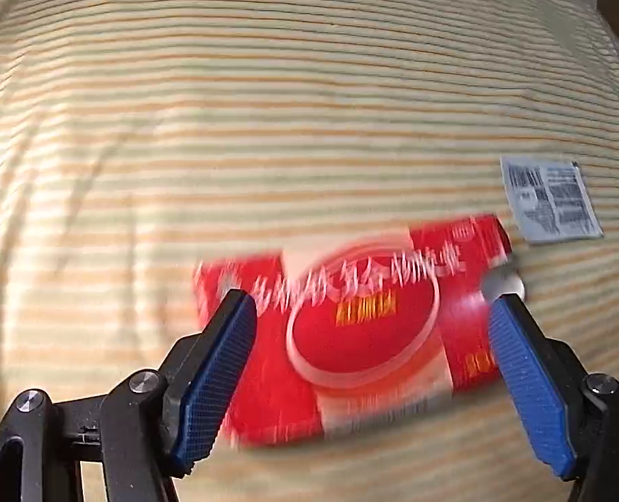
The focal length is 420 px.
What's the camera depth reading for the point at (615,96)?
(A) 30 centimeters
(B) 61 centimeters
(C) 21 centimeters
(D) 43 centimeters
-> (A) 30 centimeters
Distance to the point at (479,142) exceeds distance to the point at (110,169) by how much?
(A) 8 centimeters
(B) 5 centimeters
-> (B) 5 centimeters
Find which of the flat red cardboard box @ (362,340) and the yellow striped blanket @ (230,87) lies farther from the camera.
(A) the flat red cardboard box
(B) the yellow striped blanket
-> (B) the yellow striped blanket
